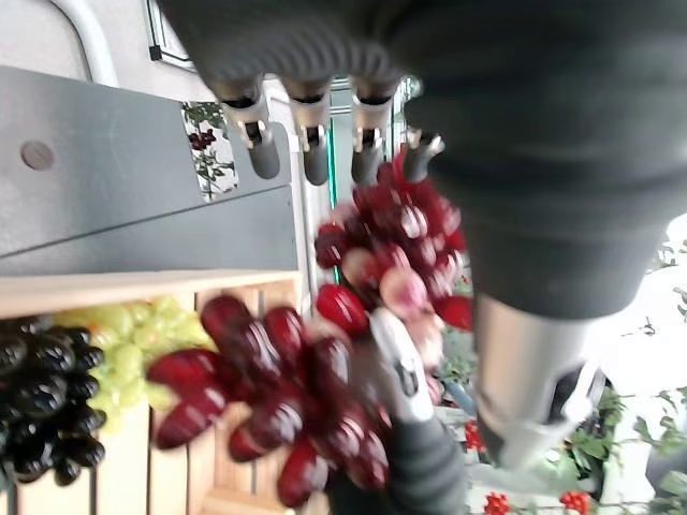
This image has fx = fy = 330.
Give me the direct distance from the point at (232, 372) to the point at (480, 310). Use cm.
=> approximately 12.1 cm
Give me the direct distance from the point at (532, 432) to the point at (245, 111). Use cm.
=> approximately 14.5 cm
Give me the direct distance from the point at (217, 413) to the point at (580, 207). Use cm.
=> approximately 15.6 cm
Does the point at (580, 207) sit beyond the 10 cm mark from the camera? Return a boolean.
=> false
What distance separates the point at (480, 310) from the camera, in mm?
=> approximately 76 mm
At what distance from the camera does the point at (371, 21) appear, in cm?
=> approximately 5.7 cm
